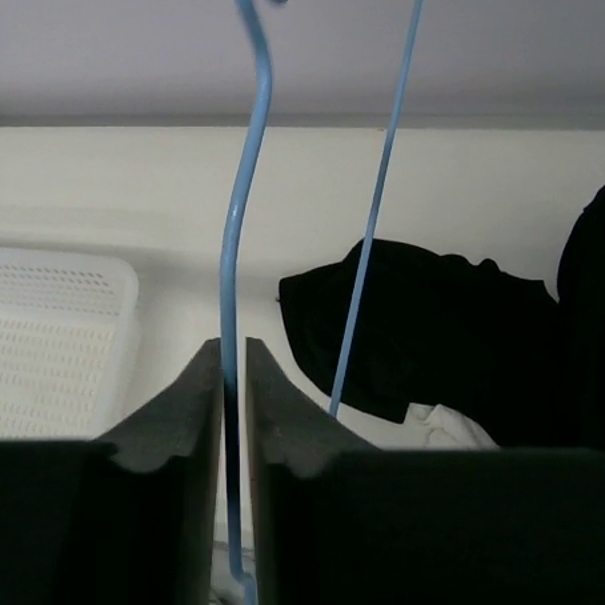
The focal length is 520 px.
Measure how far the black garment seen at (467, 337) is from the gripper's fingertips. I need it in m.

0.360

